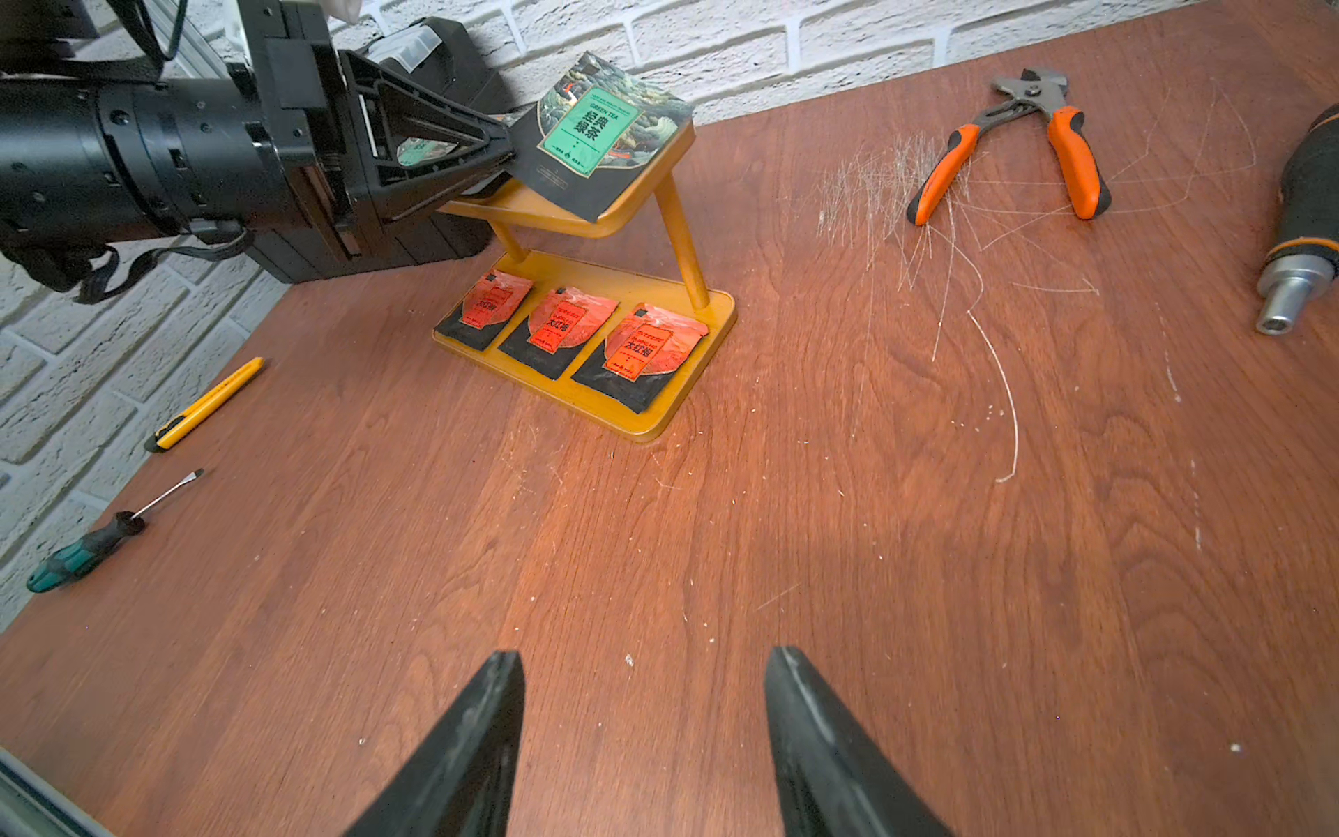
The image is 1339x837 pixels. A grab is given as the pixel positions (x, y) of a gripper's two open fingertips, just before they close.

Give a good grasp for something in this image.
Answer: [[914, 181], [974, 190]]

